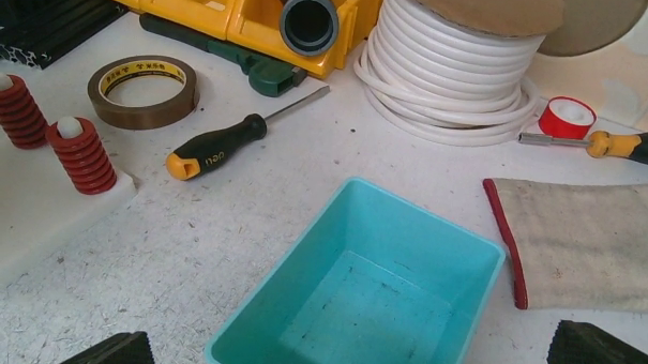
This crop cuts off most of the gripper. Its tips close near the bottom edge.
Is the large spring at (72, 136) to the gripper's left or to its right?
Left.

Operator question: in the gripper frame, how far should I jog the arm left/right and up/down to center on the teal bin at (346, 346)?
0.1cm to the right, then 13.0cm down.

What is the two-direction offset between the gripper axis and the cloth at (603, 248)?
20.1cm to the right, then 10.3cm down.

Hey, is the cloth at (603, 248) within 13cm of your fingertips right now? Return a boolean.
False

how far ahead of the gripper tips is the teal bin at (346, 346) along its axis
12.9cm.

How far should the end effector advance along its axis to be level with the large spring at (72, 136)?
19.8cm.

